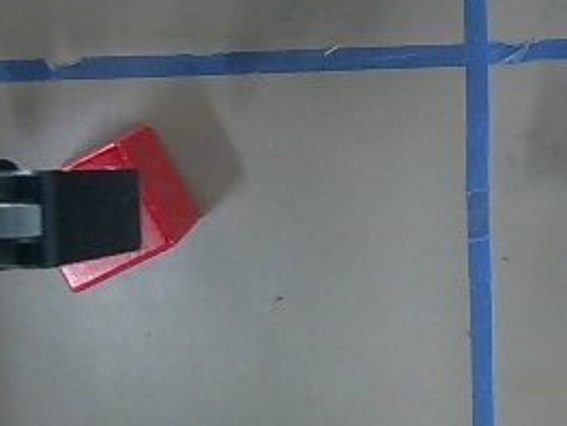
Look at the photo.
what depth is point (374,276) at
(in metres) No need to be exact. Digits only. 0.46
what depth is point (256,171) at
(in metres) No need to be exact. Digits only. 0.45
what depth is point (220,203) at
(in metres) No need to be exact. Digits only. 0.46
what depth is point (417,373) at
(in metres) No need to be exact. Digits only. 0.47
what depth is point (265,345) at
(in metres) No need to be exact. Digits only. 0.47
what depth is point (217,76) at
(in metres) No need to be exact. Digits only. 0.45
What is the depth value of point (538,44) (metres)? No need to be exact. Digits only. 0.42
